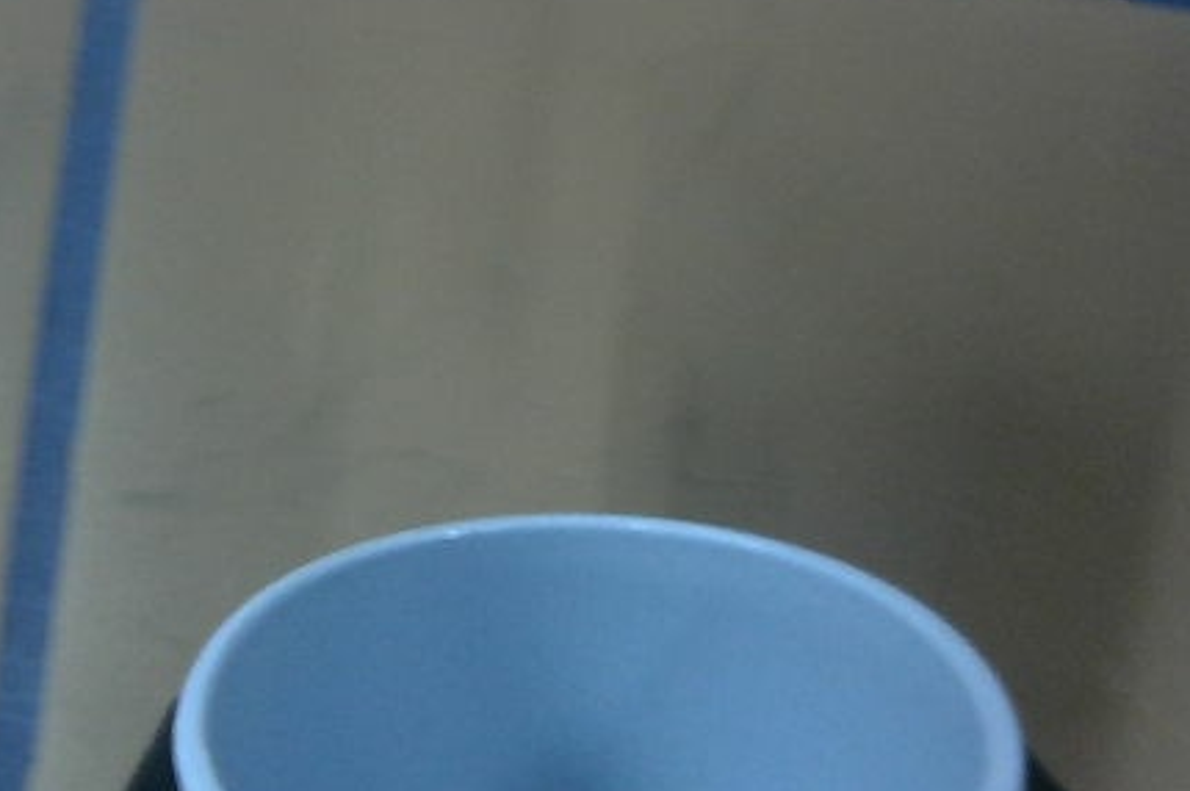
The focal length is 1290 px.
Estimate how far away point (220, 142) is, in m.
0.23
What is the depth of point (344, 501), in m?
0.23
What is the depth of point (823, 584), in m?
0.18
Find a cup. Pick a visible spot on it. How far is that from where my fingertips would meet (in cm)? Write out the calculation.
Where the fingertips would meet: pixel (566, 735), depth ~ 16.0 cm
Cup: pixel (499, 723), depth ~ 16.4 cm
Forward = object depth - fingertip depth = 16.4 - 16.0 = 0.4 cm
Right of the fingertips ~ -0.8 cm
Down from the fingertips ~ 0.0 cm
Distance = sqrt(forward**2 + right**2 + down**2) = sqrt(0.4**2 + (-0.8)**2 + 0.0**2) = 0.9 cm
